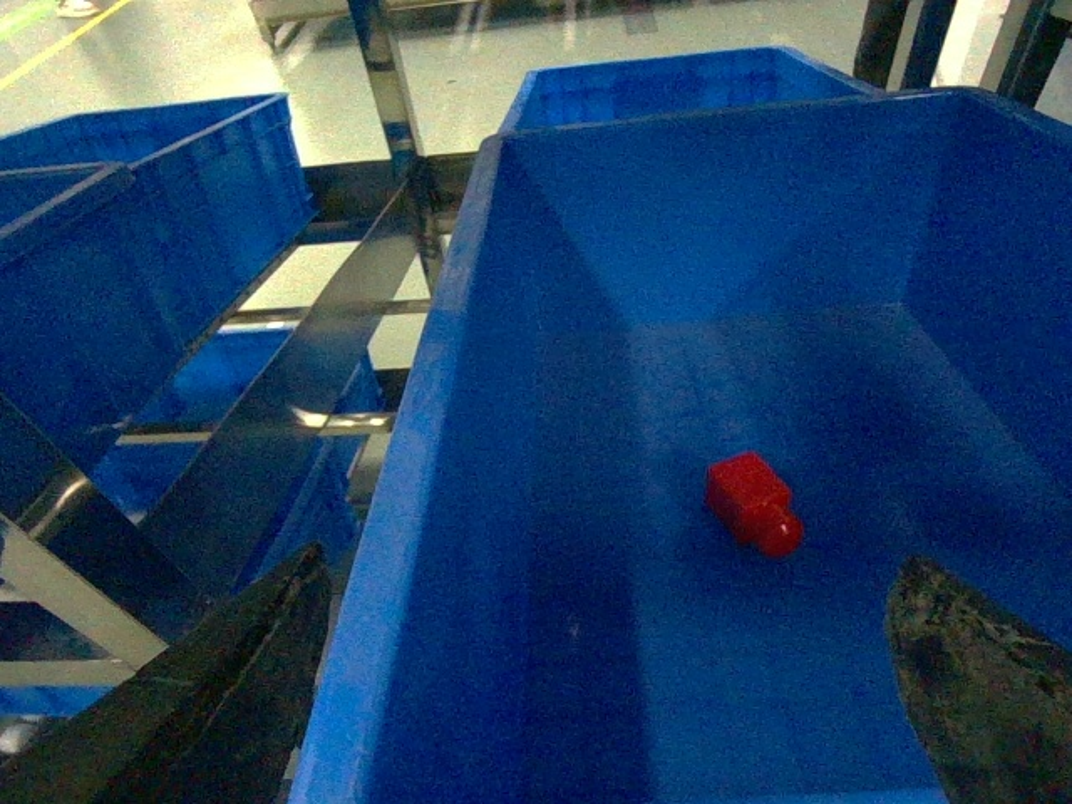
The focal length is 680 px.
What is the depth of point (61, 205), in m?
0.47
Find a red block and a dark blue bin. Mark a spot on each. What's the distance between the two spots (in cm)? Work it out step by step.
Red block: at (749, 498), depth ≈ 36.6 cm
Dark blue bin: at (612, 91), depth ≈ 87.9 cm
Gap across the image ≈ 47.4 cm
Depth gap = 87.9 − 36.6 = 51.3 cm
Straight-line distance = √(gap across the image² + depth gap²) = √(47.4² + 51.3²) = 69.8 cm
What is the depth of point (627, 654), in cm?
34.0
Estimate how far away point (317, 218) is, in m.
1.01
